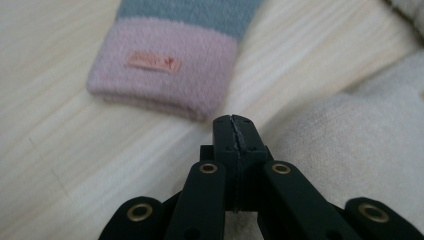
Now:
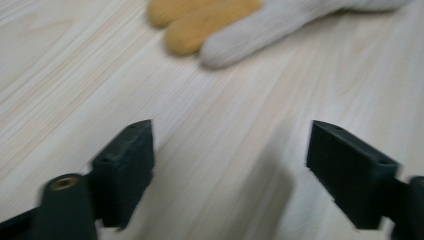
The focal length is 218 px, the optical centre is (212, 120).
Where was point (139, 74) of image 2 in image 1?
out of view
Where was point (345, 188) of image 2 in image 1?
on the gripper
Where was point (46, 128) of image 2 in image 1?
out of view
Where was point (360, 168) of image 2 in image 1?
on the gripper
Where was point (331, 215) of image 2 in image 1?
out of view
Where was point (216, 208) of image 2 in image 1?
out of view
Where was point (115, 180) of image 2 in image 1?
on the gripper
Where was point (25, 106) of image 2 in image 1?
out of view
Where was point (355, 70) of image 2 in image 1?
out of view
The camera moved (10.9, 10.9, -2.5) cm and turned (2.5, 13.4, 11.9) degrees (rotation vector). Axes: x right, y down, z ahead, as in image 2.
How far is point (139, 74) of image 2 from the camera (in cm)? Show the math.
Match in image 1: out of view, so can't triangulate
Depth by eye ≈ 12.7 cm
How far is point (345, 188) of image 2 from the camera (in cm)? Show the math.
Match in image 1: it moves with the camera, so can't triangulate
Depth by eye ≈ 7.2 cm
